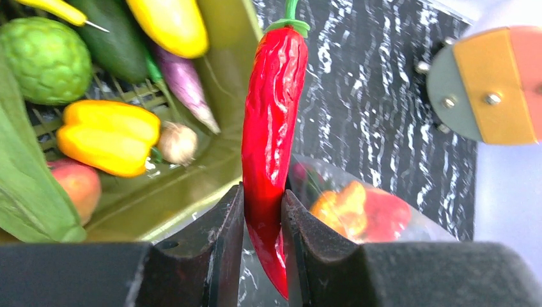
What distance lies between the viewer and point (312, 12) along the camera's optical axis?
46.5cm

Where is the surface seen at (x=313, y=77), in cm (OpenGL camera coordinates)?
(8.1, 13.3, -47.0)

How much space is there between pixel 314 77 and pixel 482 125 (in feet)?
1.191

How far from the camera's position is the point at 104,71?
1.022 feet

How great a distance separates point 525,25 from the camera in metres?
0.420

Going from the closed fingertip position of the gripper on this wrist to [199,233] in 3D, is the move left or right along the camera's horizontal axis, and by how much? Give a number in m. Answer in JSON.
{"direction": "left", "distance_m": 0.018}

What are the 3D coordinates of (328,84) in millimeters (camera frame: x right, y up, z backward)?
(109, 127, -485)

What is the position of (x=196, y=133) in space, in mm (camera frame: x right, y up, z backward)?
(-87, 29, -348)

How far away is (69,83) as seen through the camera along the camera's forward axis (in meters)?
0.241

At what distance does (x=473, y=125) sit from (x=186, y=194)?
59.2 cm

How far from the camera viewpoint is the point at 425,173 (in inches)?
24.76

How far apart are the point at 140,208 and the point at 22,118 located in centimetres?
11.4

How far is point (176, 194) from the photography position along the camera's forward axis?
24.9cm

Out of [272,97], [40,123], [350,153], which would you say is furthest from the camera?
[350,153]

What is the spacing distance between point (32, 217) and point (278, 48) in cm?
20.5

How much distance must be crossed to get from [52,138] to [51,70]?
0.087 m

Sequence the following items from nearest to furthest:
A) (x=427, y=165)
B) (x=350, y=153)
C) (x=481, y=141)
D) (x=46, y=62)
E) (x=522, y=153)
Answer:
(x=46, y=62)
(x=350, y=153)
(x=481, y=141)
(x=427, y=165)
(x=522, y=153)

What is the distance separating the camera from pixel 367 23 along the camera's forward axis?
1.732 feet

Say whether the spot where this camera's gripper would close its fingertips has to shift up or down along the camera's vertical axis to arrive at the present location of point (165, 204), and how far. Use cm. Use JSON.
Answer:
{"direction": "down", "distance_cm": 2.3}

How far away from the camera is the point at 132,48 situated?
275 millimetres

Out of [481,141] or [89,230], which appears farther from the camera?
[481,141]

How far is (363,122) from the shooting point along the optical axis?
53.0 centimetres

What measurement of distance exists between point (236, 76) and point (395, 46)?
44.0cm

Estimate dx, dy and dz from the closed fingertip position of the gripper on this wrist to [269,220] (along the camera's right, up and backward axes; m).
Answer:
(0.004, -0.013, 0.016)

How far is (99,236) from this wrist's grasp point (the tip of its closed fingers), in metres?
0.167

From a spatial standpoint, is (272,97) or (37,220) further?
(37,220)

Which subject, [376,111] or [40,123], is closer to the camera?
[40,123]
